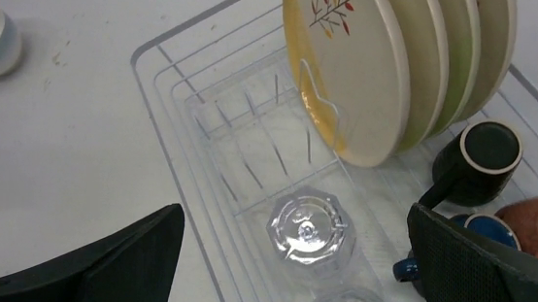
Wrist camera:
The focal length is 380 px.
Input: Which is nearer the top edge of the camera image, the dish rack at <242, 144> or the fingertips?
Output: the dish rack at <242, 144>
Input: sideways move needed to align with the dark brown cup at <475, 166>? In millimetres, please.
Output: 148 to the right
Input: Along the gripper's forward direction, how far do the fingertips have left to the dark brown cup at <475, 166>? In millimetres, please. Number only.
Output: 111
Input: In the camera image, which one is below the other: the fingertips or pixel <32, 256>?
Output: pixel <32, 256>
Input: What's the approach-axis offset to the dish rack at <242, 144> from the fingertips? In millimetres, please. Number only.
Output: 231
